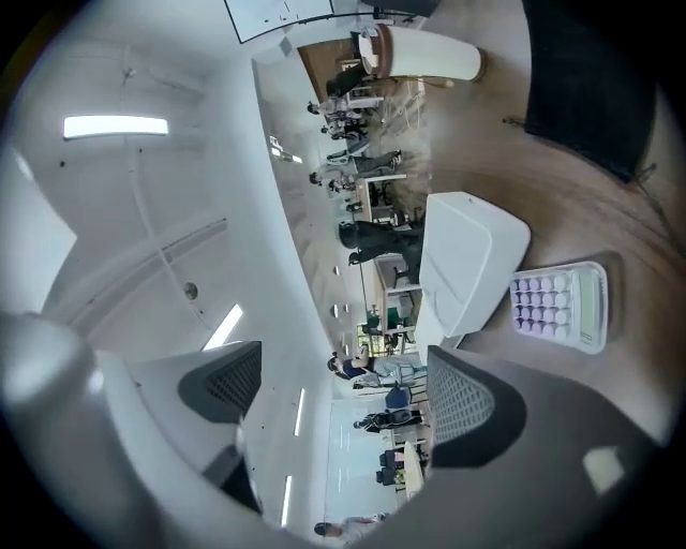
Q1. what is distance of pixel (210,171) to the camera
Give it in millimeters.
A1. 2203

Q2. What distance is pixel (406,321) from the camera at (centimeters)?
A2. 356.1

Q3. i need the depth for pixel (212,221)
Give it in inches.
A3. 97.7

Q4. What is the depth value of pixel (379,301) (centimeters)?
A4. 258.9

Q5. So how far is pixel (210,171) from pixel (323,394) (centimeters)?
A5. 661.8

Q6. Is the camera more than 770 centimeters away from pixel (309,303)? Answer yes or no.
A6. no

